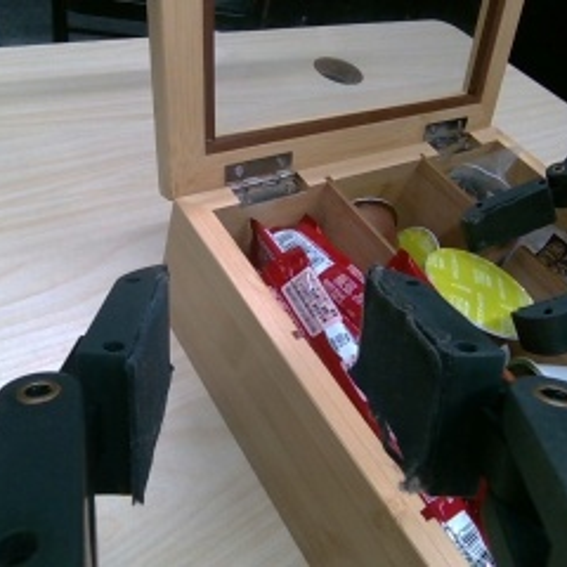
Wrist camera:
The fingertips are 133 mm off the table.
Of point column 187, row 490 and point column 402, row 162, point column 187, row 490 is lower.
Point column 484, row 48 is 114 mm above the table.
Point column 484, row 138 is 73 mm above the table.
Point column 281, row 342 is 74 mm above the table.
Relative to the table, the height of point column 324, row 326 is 75 mm.
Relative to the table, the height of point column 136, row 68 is 0 mm.
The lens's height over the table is 221 mm.
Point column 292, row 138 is 87 mm above the table.
